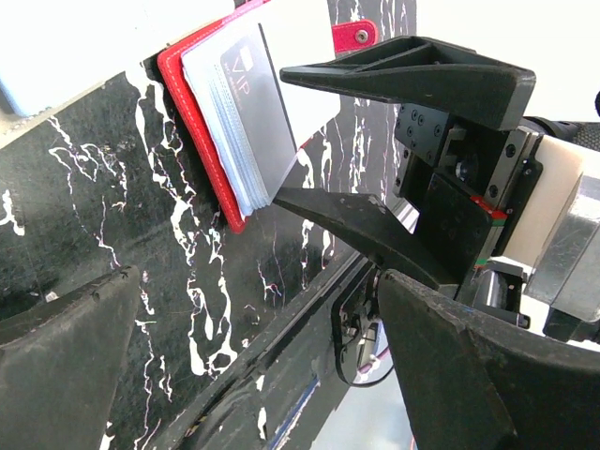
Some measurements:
From the camera's point of view, is point (563, 208) or point (67, 382) farther away?
=> point (563, 208)
From the camera's point of view, is point (306, 285) or point (567, 217) farther away?
=> point (306, 285)
From the camera's point of view, is point (102, 302) or point (520, 115) farther away?
=> point (520, 115)
camera to point (566, 95) distance pls
(Unit: mm) Leave out the unit.
=> 569
Length of the straight line joining point (306, 285) and point (102, 302)? (Unit: mm) Leave out the unit.
=> 238
